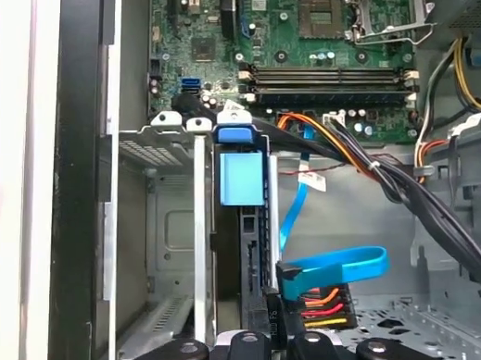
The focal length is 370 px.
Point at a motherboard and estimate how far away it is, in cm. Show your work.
Location: (327, 30)
Opposite edges: (151, 44), (411, 44)
Span in pixels = 411 - 151 = 260 px
Real span ≈ 24.0 cm
Distance = focal length * real span / span in pixels = 370 * 24.0 / 260 = 34.2 cm
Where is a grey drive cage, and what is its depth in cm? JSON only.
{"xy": [164, 225], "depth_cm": 33.1}
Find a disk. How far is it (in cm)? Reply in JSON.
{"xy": [250, 252], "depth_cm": 18.5}
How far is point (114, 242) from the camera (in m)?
0.169
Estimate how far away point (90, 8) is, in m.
0.172
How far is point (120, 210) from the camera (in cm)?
25.4
